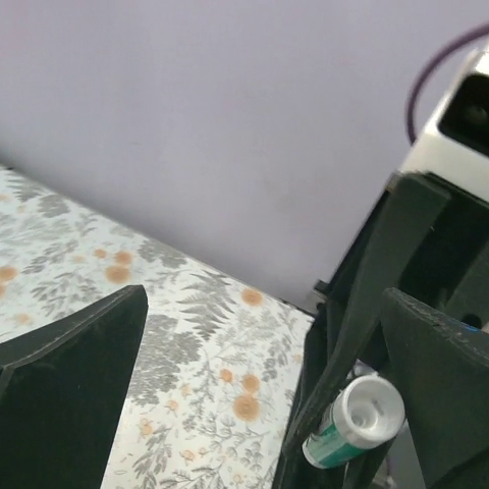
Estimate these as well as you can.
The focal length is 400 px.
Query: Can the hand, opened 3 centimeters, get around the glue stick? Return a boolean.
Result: true
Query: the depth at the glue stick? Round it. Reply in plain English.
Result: The depth of the glue stick is 12 centimeters.
